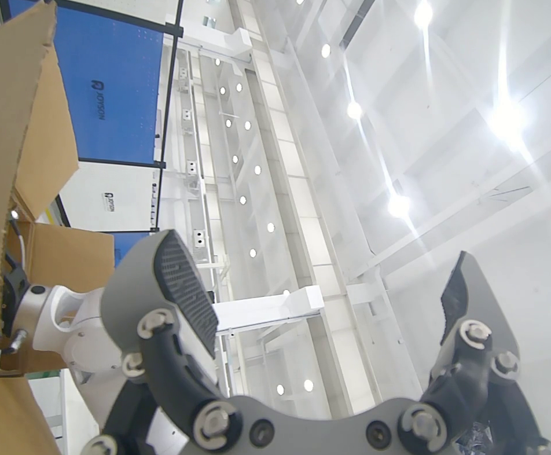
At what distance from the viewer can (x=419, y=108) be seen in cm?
329.1

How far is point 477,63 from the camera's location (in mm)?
2588

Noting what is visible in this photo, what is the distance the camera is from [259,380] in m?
5.888

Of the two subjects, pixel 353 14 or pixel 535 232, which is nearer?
pixel 535 232

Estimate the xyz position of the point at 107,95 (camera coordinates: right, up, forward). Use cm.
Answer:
(-134.7, 106.4, 242.3)

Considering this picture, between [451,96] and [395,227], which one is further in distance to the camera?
[395,227]

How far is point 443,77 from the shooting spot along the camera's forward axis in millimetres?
2958

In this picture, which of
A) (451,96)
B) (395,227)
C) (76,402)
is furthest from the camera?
(395,227)

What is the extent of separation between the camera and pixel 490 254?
2.624 meters

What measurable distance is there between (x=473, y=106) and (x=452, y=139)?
0.411 m

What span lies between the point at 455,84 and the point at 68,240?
12.093ft

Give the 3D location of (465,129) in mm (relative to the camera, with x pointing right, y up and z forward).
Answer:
(2117, 1111, 2836)

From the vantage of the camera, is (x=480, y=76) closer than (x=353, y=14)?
Yes

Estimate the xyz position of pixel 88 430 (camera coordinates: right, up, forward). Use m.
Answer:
(-0.978, -1.053, 1.477)

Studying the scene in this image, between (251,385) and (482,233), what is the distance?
17.435 ft

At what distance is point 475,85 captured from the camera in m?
2.632

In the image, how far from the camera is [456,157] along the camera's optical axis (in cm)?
298.7

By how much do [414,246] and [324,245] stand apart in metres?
1.556

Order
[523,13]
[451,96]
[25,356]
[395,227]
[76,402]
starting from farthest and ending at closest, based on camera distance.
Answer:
[395,227]
[451,96]
[523,13]
[76,402]
[25,356]

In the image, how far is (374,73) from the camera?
3.882 m

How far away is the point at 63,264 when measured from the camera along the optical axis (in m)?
0.488

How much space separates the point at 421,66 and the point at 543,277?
2763mm

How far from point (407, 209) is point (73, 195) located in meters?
4.089
